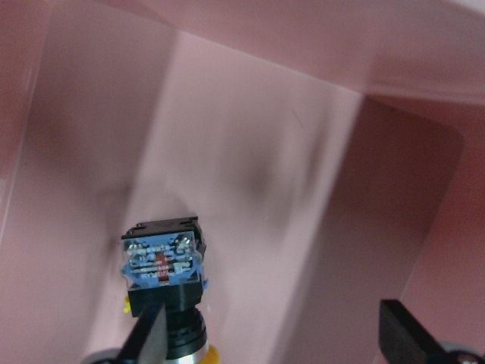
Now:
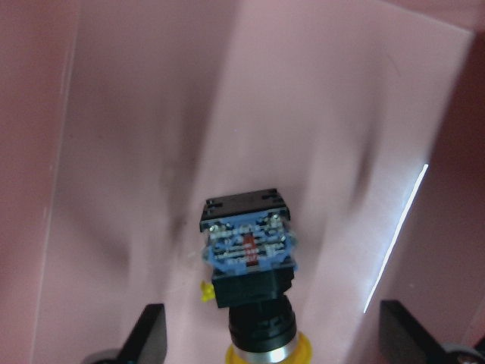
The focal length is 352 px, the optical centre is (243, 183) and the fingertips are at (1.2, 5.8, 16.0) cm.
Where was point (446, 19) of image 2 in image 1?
[342, 84]
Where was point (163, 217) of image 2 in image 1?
[100, 236]
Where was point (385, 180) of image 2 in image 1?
[291, 215]
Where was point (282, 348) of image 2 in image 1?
[190, 356]
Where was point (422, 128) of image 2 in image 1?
[321, 171]
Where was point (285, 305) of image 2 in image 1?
[196, 319]
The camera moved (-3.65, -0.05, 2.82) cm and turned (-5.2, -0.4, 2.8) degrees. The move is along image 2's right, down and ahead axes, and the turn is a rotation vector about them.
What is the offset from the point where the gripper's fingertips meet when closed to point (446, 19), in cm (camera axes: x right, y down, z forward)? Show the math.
In image 1: (342, 84)
Lens distortion: small
Corrected for the turn = (342, 84) rotated by (5.2, 0.4, -2.8) degrees = (342, 43)
Shift in x = 342 − 446 = -104 px
Pixels from centre = 342 − 243 = 99 px
Depth = (focal length × move right − pixels from centre × move ahead) / shift = (352 × (-3.65) − 99 × 2.82) / (-104) = (-1284.8 − 279.18) / (-104) = -1563.98 / (-104) = 15.0 cm
Right of the camera = (x − centre x) × depth / focal length = (446 − 243) × 15.0 / 352 = 8.7 cm
Down from the camera = (y − centre y) × depth / focal length = (19 − 183) × 15.0 / 352 = -7.0 cm
Offset = (right, down, depth) − fingertips = (8.7, -7.0, 15.0) − (1.2, 5.8, 16.0) = (7.5, -12.8, -1.0) cm
Would the fingertips close on that exact spot? no
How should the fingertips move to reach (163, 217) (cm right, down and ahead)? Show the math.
In image 1: (100, 236)
Lens distortion: small
Corrected for the turn = (100, 236) rotated by (5.2, 0.4, -2.8) degrees = (106, 210)
Shift in x = 106 − 163 = -57 px
Pixels from centre = 106 − 243 = -137 px
Depth = (focal length × move right − pixels from centre × move ahead) / shift = (352 × (-3.65) − (-137) × 2.82) / (-57) = (-1284.8 − (-386.34)) / (-57) = -898.46 / (-57) = 15.8 cm
Right of the camera = (x − centre x) × depth / focal length = (163 − 243) × 15.8 / 352 = -3.6 cm
Down from the camera = (y − centre y) × depth / focal length = (217 − 183) × 15.8 / 352 = 1.5 cm
Offset = (right, down, depth) − fingertips = (-3.6, 1.5, 15.8) − (1.2, 5.8, 16.0) = (-4.8, -4.3, -0.2) cm
Would the fingertips close on that exact spot? no
